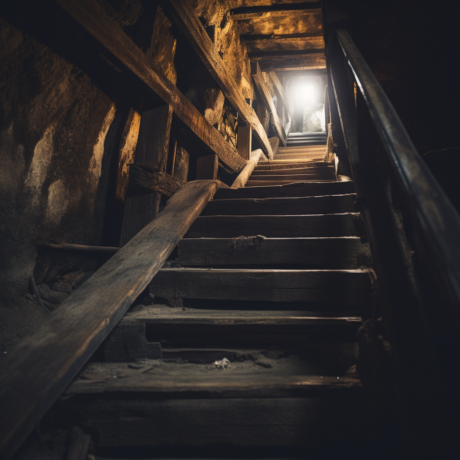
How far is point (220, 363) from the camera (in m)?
1.21
